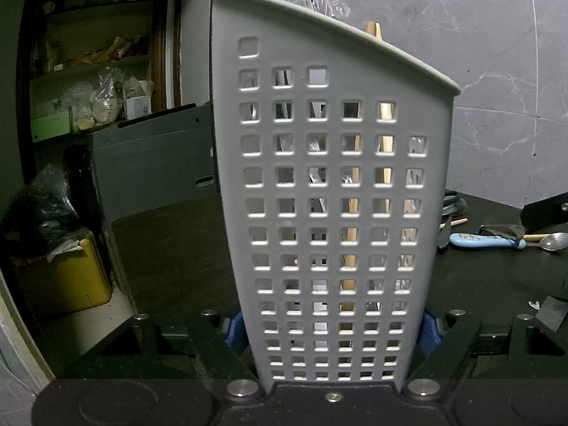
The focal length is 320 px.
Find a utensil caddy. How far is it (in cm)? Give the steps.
Location: (335, 204)
Edge pixels: (221, 186), (444, 185)
Size in pixels = sqrt((444 - 221)^2 + (186 - 185)^2) = 223 px
True size: about 5.4 cm
Distance = focal length * true size / size in pixels = 320 * 5.4 / 223 = 7.7 cm
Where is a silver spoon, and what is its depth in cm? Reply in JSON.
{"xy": [556, 242], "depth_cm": 26.6}
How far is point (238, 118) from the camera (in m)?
0.07
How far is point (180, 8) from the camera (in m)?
1.32
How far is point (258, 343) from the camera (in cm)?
9.1
